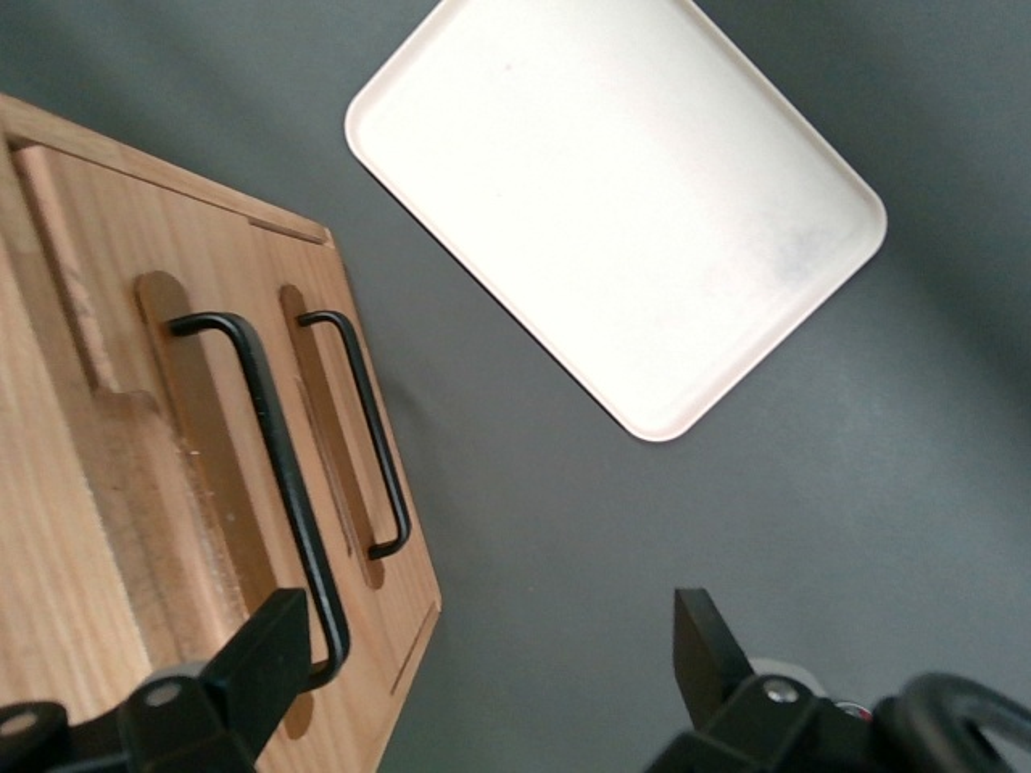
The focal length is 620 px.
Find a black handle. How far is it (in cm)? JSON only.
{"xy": [313, 318], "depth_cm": 39.7}
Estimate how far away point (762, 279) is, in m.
0.501
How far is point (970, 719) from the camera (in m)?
0.092
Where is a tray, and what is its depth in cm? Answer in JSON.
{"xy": [603, 160], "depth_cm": 49.8}
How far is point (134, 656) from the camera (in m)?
0.208
